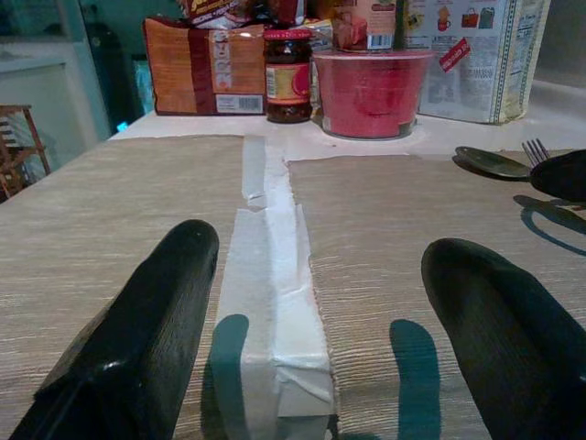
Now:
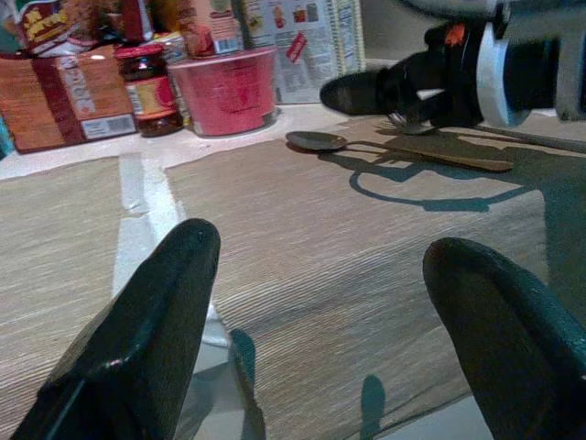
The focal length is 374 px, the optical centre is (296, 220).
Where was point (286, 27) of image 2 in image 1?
[448, 31]
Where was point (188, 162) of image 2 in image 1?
[312, 160]
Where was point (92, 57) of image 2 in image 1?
[241, 34]
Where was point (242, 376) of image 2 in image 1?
[334, 438]
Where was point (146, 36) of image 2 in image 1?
[297, 20]
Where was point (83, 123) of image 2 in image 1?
[217, 96]
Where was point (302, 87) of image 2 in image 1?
[448, 100]
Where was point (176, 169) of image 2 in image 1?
[299, 164]
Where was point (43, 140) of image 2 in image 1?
[179, 106]
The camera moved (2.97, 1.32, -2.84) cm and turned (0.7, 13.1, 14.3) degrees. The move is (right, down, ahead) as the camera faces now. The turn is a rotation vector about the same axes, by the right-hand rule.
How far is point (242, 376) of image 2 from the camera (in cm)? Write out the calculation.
In image 1: (334, 438)
Lens distortion: small
With the camera's turn undone = (334, 438) rotated by (-0.7, -13.1, -14.3) degrees = (302, 436)
Disparity in x = 302 - 242 = 60 px
Pixels from centre = 302 - 296 = 6 px
Depth = (focal length * move right - pixels from centre * move ahead) / disparity = (374 * 2.97 - 6 * (-2.84)) / 60 = (1110.78 - (-17.04)) / 60 = 1127.82 / 60 = 18.8 cm
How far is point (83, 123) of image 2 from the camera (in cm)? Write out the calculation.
In image 1: (217, 96)
Lens distortion: small
With the camera's turn undone = (217, 96) rotated by (-0.7, -13.1, -14.3) degrees = (91, 127)
Disparity in x = 91 - 83 = 8 px, too small to triangulate
Estimated depth ≈ 49.3 cm
